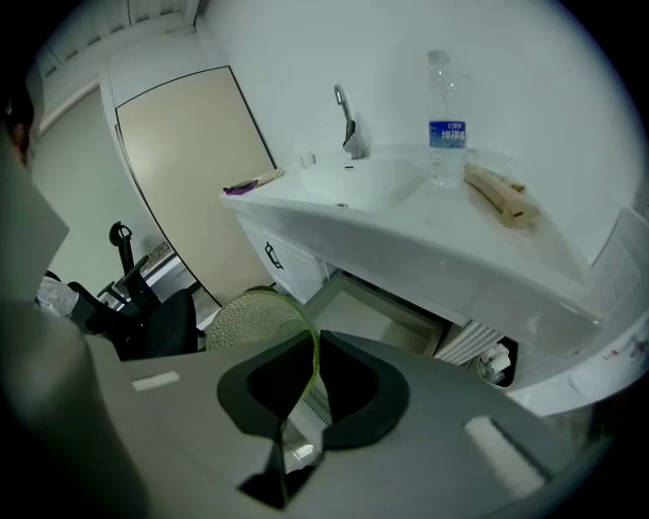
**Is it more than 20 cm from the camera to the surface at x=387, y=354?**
no

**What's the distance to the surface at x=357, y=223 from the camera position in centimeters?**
13.5 cm

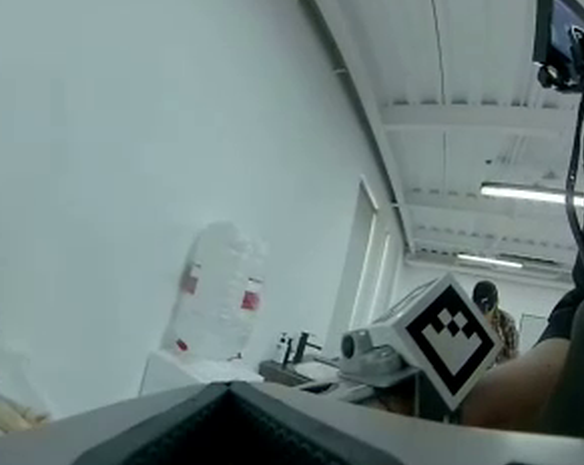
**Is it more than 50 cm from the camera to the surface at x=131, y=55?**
yes

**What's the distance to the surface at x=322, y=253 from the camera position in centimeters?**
213.2 cm

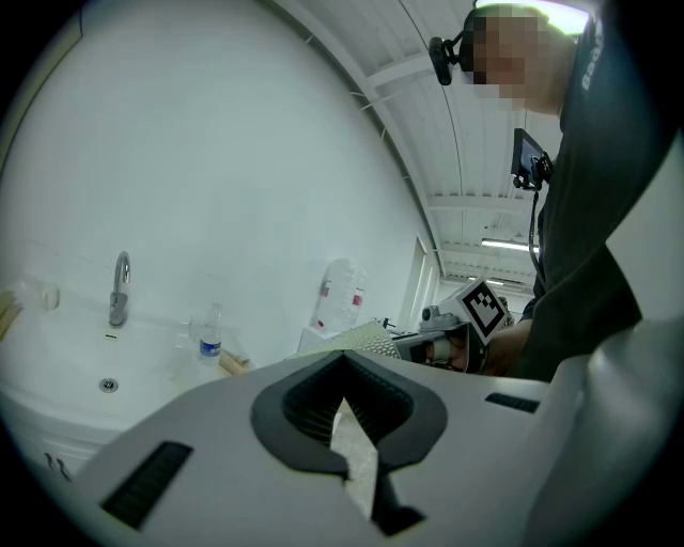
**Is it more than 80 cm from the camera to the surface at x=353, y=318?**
yes

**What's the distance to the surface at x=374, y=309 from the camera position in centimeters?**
167.9 cm

